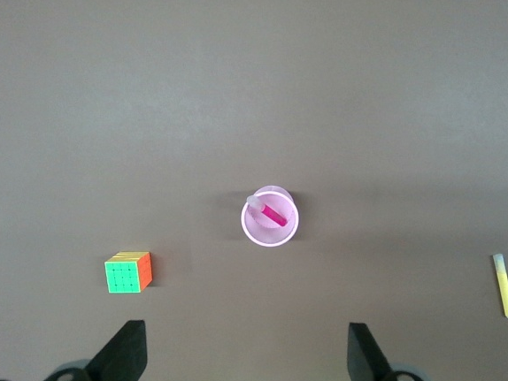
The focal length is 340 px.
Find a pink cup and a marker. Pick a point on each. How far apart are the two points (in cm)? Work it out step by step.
Pink cup: pixel (259, 227), depth ≈ 61.8 cm
Marker: pixel (499, 261), depth ≈ 63.1 cm
Gap in the image plane ≈ 44.9 cm
Depth gap = 63.1 - 61.8 = 1.3 cm
Distance = √(gap in the image plane² + depth gap²) = √(44.9² + 1.3²) = 44.9 cm
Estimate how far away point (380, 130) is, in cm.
60.0
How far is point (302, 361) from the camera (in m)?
0.695
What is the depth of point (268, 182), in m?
0.628
